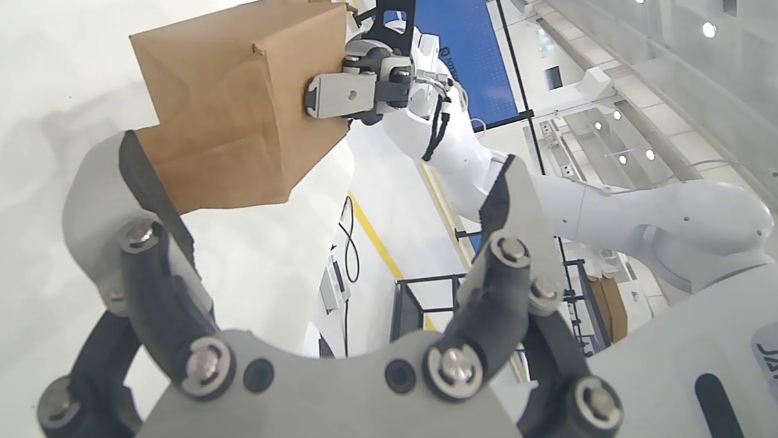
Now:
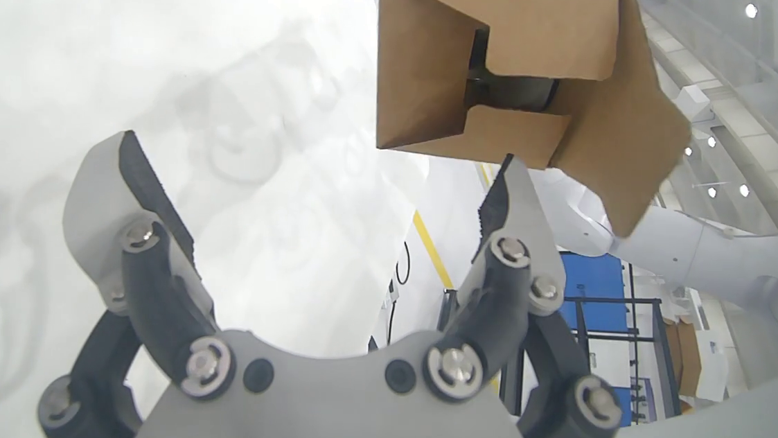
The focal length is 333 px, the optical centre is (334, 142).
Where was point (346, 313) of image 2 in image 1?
[275, 317]
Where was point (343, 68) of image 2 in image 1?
hidden
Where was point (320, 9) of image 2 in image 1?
hidden
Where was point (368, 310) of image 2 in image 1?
[299, 311]
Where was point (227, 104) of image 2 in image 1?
[121, 127]
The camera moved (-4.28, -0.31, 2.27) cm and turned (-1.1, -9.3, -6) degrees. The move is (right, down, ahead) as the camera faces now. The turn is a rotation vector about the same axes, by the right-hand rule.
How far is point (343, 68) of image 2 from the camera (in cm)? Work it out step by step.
In image 1: hidden, so can't triangulate
Depth ≈ 46.6 cm
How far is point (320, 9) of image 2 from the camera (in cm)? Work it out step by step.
In image 1: hidden, so can't triangulate
Depth ≈ 44.0 cm
